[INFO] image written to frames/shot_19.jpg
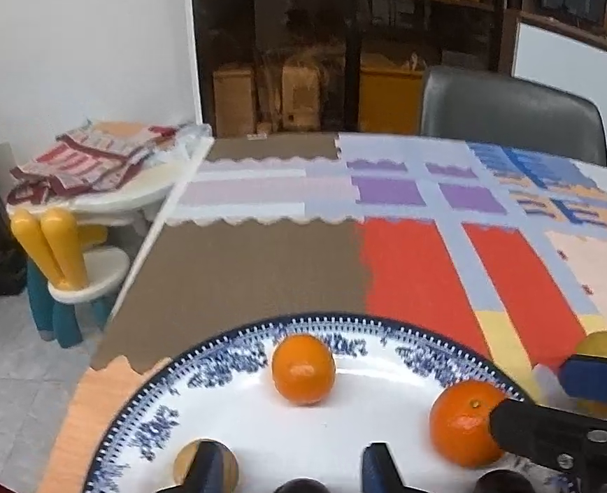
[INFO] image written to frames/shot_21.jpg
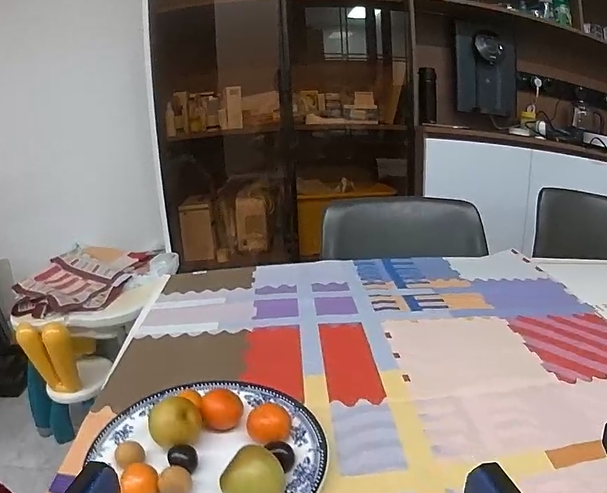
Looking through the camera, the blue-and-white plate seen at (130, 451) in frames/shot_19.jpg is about 166 millimeters away.
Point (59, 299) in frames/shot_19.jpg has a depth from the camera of 1095 millimeters.
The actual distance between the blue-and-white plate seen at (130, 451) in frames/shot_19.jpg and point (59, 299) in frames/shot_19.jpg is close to 1118 millimeters.
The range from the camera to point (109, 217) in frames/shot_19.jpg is 1061 millimeters.
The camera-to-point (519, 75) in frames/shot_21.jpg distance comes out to 1613 millimeters.
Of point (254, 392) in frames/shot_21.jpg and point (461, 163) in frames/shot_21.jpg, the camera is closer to point (254, 392) in frames/shot_21.jpg.
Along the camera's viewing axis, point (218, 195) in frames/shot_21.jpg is 1528 millimeters out.
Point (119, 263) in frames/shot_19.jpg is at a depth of 1186 millimeters.
